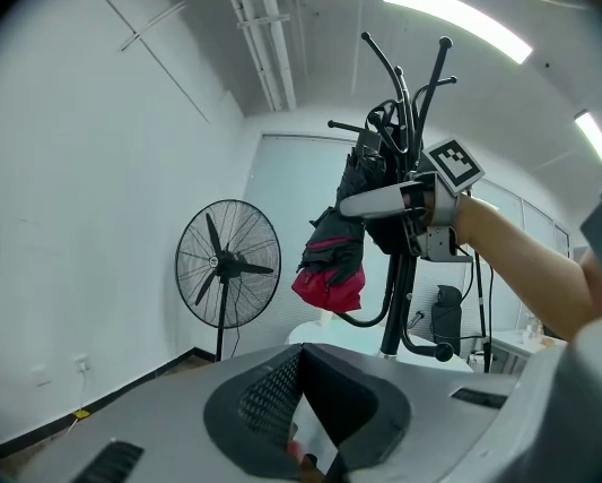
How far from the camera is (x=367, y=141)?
221mm

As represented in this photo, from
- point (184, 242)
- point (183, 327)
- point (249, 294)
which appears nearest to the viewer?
point (249, 294)

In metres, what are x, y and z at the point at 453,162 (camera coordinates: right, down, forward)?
(0.180, -0.099, 0.154)

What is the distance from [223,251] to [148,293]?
65.2cm

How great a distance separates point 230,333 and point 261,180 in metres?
1.473

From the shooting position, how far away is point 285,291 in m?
1.398

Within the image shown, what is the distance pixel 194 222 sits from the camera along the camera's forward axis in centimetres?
107.4

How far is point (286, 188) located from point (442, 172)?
1.489m

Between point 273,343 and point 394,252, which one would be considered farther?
point 273,343

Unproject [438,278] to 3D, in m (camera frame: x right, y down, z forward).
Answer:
(1.220, 0.310, 1.233)

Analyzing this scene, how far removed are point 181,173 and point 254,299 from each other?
1.092 meters

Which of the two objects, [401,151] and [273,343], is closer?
[401,151]

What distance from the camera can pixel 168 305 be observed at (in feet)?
3.605

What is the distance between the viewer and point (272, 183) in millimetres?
1580

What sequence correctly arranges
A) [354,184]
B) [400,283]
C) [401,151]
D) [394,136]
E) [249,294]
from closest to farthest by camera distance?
[354,184] → [400,283] → [401,151] → [394,136] → [249,294]

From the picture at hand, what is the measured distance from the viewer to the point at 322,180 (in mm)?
1527

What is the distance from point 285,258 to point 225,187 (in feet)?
3.156

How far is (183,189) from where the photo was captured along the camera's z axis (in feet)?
3.840

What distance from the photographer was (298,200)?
152.1cm

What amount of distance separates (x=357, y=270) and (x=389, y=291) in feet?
0.414

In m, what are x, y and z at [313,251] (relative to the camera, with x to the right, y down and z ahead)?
(0.016, 0.013, 0.218)

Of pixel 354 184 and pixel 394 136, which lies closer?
pixel 354 184

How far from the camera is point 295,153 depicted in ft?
5.281
